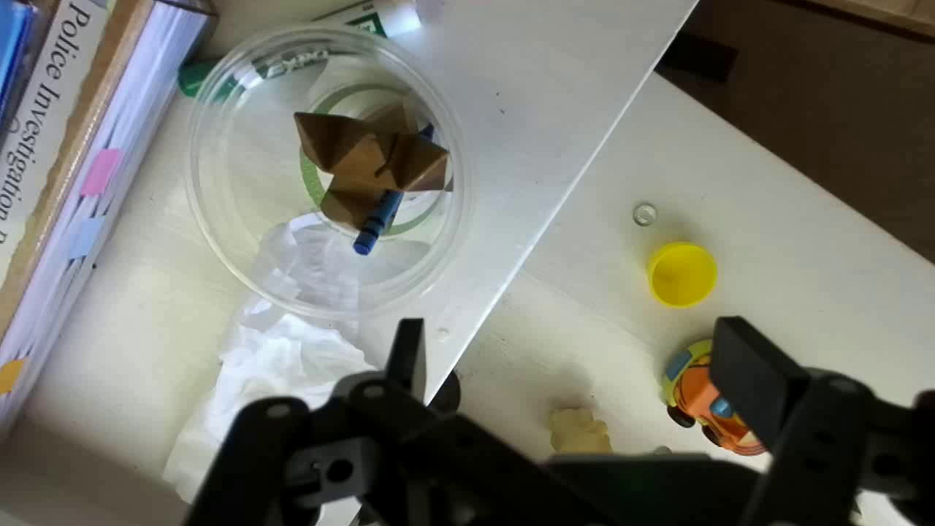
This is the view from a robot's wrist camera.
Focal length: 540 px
Euclidean the marker seen at (x=377, y=20)–the crumpled white sheet seen at (x=280, y=365)	19.5 cm
spatial distance the yellow cup seen at (x=681, y=276) to the orange toy car seen at (x=702, y=405)	12.2 cm
object width the yellow cup seen at (x=681, y=276)	6.3 cm
